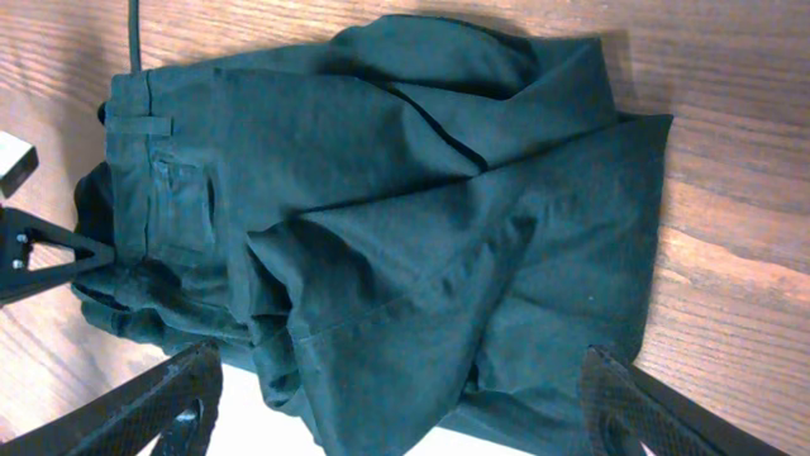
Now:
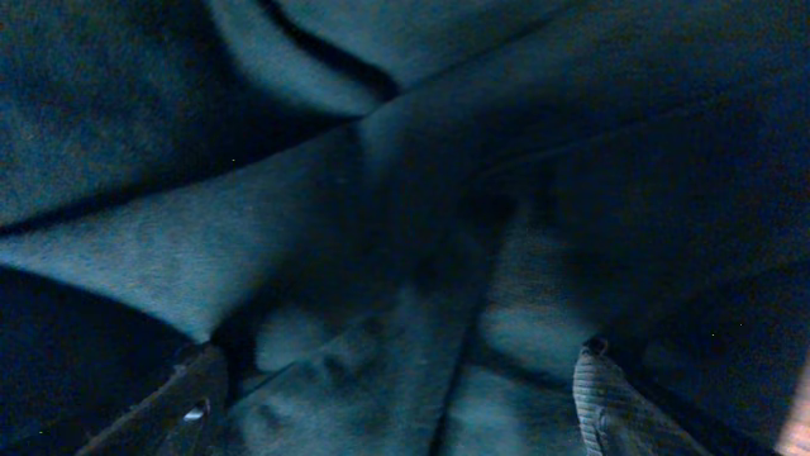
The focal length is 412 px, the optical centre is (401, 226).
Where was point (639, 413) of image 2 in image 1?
on the gripper
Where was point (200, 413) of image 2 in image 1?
on the gripper
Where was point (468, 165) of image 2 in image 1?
[449, 198]
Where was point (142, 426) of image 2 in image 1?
on the gripper
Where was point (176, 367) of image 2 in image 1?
on the gripper
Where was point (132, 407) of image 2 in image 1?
on the gripper
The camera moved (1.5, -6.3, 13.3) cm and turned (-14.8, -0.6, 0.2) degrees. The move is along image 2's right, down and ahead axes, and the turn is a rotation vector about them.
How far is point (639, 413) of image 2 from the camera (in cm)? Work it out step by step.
Same point in image 1: it moves with the camera, so can't triangulate
Estimated depth ≈ 6.8 cm
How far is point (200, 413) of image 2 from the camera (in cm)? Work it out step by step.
Same point in image 1: it moves with the camera, so can't triangulate
Estimated depth ≈ 7.8 cm
